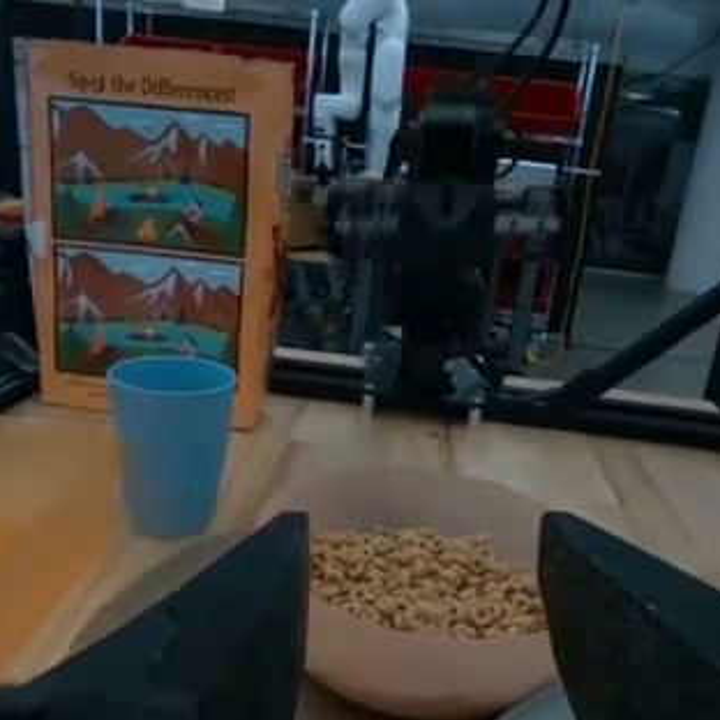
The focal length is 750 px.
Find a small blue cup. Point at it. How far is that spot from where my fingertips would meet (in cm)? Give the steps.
Where the fingertips would meet: pixel (439, 553), depth ~ 11.0 cm
Small blue cup: pixel (167, 423), depth ~ 43.6 cm
Ahead = object depth - fingertip depth = 43.6 - 11.0 = 32.6 cm
Right of the fingertips ~ -12.8 cm
Down from the fingertips ~ -1.8 cm
Distance = sqrt(ahead**2 + right**2 + down**2) = sqrt(32.6**2 + (-12.8)**2 + (-1.8)**2) = 35.1 cm
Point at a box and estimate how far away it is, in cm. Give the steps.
Pixel: (162, 123)
Edges: (40, 228), (282, 243)
Apparent size = sqrt((282 - 40)**2 + (243 - 228)**2) = 242 px
Real size ~ 20.5 cm
Depth = focal length * real size / apparent size = 750 * 20.5 / 242 = 63.5 cm
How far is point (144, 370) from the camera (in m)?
0.485
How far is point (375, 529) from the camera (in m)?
0.439
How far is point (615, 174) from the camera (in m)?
5.003
